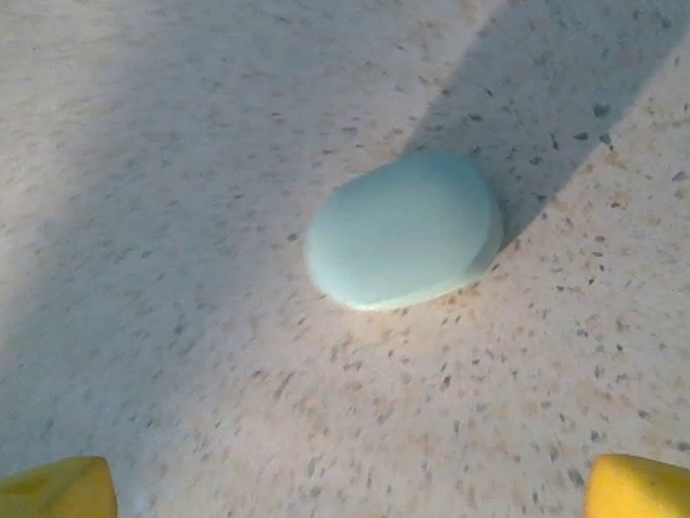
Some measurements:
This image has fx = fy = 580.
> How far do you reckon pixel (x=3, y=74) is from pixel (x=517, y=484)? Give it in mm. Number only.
336
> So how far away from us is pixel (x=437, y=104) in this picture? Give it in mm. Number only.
198
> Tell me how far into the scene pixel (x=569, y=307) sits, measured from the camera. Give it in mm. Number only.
167
